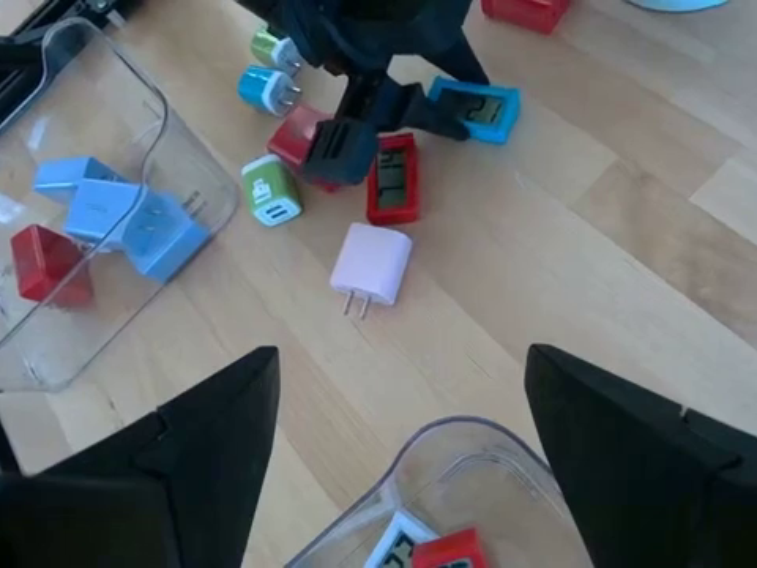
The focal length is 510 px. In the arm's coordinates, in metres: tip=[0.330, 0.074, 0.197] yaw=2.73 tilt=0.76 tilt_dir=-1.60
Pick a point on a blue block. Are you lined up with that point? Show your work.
Blue block: at (59, 172)
Going straight down, the gripper lands at: (501, 426)
Error right in the picture ≈ -0.327 m
Error up in the picture ≈ 0.202 m
Picture right, in the arm's axes = (cos(yaw), sin(yaw)) = (cos(2.73), sin(2.73)) = (-0.916, 0.400)
Picture up, in the arm's axes = (-sin(yaw), cos(yaw)) = (-0.400, -0.916)
Move = error right * picture right + error up * picture up = -0.327 * (-0.916, 0.400) + 0.202 * (-0.400, -0.916) = (0.219, -0.316) m
New position = tip + move = (0.330, 0.074) + (0.219, -0.316) = (0.549, -0.242) m
Length of the move = sqrt(0.219^2 + (-0.316)^2) = 0.384 m
Lined up (within 0.02 m)? 0.384 >= 0.02, so no
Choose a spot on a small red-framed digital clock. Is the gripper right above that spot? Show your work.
Small red-framed digital clock: at (391, 196)
Going straight down, the gripper lands at: (501, 426)
Error right in the picture ≈ -0.059 m
Error up in the picture ≈ 0.153 m
Picture right, in the arm's axes = (cos(yaw), sin(yaw)) = (cos(2.73), sin(2.73)) = (-0.916, 0.400)
Picture up, in the arm's axes = (-sin(yaw), cos(yaw)) = (-0.400, -0.916)
Move = error right * picture right + error up * picture up = -0.059 * (-0.916, 0.400) + 0.153 * (-0.400, -0.916) = (-0.007, -0.164) m
New position = tip + move = (0.330, 0.074) + (-0.007, -0.164) = (0.323, -0.090) m
Length of the move = sqrt((-0.007)^2 + (-0.164)^2) = 0.164 m
Lined up (within 0.02 m)? 0.164 >= 0.02, so no
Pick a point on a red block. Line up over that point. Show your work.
Red block: at (44, 251)
Going straight down, the gripper lands at: (501, 426)
Error right in the picture ≈ -0.336 m
Error up in the picture ≈ 0.137 m
Picture right, in the arm's axes = (cos(yaw), sin(yaw)) = (cos(2.73), sin(2.73)) = (-0.916, 0.400)
Picture up, in the arm's axes = (-sin(yaw), cos(yaw)) = (-0.400, -0.916)
Move = error right * picture right + error up * picture up = -0.336 * (-0.916, 0.400) + 0.137 * (-0.400, -0.916) = (0.253, -0.260) m
New position = tip + move = (0.330, 0.074) + (0.253, -0.260) = (0.583, -0.186) m
Length of the move = sqrt(0.253^2 + (-0.260)^2) = 0.363 m
Lined up before the move (within 0.02 m)? 0.363 >= 0.02, so no
